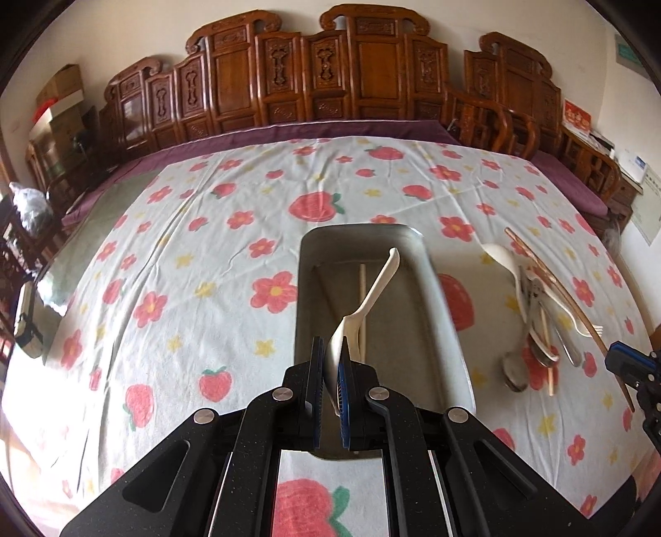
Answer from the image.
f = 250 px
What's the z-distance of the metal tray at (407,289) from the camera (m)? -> about 0.264 m
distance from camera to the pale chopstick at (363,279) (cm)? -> about 27.3 cm
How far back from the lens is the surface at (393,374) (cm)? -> about 20.8 cm
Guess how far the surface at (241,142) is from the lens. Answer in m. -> about 0.894 m
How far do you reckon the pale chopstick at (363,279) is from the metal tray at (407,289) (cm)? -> about 5.0 cm
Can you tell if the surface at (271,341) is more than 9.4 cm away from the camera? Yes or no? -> yes
